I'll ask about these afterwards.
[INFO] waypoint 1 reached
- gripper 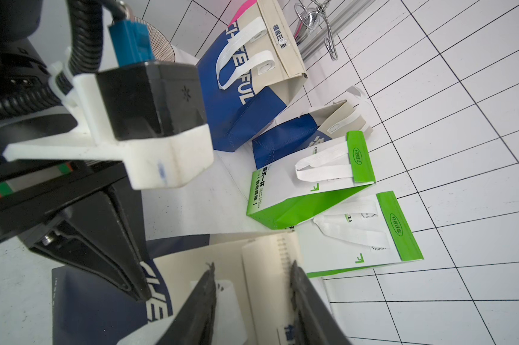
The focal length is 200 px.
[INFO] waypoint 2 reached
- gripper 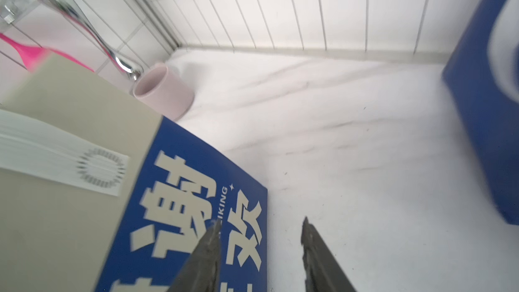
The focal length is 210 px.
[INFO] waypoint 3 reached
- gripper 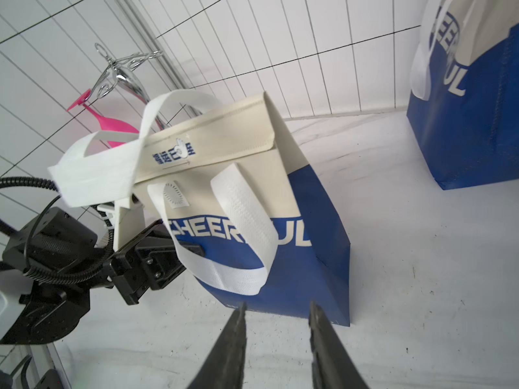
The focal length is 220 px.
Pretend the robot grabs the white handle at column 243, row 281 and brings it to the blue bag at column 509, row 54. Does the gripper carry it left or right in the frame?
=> right
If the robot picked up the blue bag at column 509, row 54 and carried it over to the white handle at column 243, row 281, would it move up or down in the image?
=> down
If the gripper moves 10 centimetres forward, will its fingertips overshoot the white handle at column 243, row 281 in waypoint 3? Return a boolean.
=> true
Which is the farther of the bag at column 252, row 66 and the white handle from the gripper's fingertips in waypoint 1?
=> the white handle
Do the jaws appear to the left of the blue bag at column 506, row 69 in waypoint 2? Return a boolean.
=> true
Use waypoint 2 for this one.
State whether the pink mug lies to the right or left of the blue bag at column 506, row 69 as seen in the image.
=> left
